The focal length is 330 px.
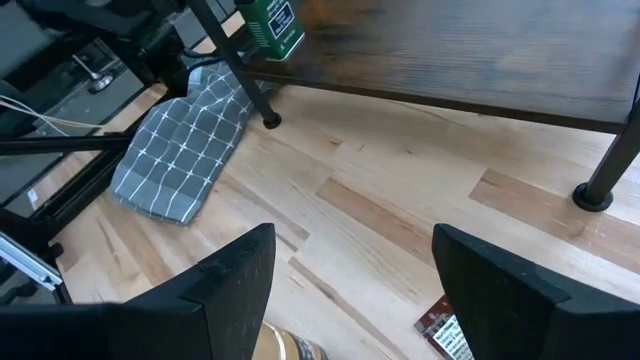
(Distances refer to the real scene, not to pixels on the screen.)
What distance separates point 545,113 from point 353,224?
216mm

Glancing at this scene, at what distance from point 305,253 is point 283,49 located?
247mm

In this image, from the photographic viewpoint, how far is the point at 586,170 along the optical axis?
32.8 centimetres

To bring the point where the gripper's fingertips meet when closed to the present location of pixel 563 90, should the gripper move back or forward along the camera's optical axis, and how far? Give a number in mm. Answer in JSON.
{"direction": "forward", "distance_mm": 147}

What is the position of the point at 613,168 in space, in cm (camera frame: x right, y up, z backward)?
(23.2, 1.1, -25.9)

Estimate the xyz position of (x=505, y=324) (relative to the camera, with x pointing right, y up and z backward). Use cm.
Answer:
(3.9, -3.1, -7.0)

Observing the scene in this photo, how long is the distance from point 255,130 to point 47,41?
0.584 m

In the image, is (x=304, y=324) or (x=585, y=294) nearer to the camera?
(x=585, y=294)

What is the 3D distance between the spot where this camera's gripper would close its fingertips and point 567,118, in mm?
229

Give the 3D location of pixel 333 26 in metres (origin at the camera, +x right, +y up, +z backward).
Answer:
(0.010, 0.196, -0.409)

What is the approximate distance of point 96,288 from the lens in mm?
457

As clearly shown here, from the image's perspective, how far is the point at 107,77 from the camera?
2902 millimetres

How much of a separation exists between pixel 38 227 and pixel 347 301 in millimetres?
547

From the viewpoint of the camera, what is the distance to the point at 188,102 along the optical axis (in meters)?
0.541

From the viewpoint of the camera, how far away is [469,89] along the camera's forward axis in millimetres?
286

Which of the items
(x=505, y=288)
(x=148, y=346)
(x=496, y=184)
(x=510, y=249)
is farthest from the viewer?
(x=496, y=184)

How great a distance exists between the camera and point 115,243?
494 millimetres

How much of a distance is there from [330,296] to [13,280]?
0.521m

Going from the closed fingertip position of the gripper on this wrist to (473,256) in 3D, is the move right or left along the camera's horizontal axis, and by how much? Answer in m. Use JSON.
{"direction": "right", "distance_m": 0.027}

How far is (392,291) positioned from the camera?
0.326 meters

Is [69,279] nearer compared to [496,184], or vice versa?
[496,184]

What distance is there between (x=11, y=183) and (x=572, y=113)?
10.983ft

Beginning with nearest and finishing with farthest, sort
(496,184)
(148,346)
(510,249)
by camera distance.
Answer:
(148,346) < (510,249) < (496,184)

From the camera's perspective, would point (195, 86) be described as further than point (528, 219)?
Yes

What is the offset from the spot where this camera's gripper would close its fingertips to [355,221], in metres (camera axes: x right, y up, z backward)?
(0.025, -0.028, -0.273)

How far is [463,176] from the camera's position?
0.369 metres

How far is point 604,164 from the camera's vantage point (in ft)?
0.857
